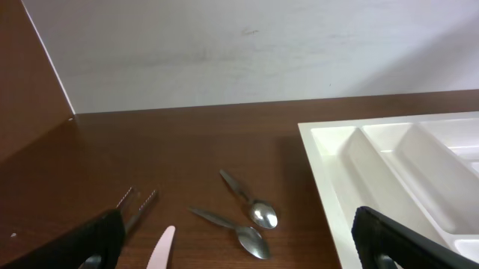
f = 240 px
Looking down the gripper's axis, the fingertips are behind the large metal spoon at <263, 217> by 15 cm.
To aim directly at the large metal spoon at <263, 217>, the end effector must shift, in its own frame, down.
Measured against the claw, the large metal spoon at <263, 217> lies right.
